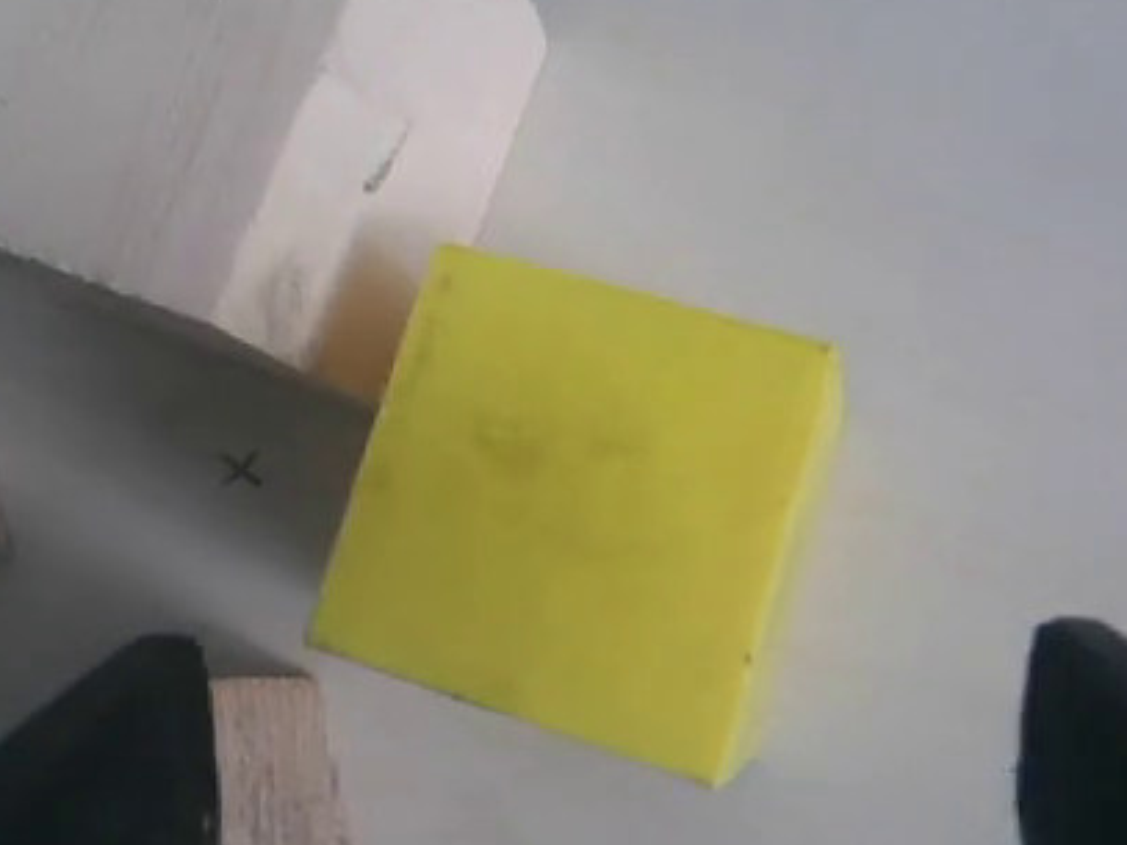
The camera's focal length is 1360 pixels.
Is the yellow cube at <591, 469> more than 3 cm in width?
yes

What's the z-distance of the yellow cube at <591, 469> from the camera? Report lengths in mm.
Estimated at 182 mm.

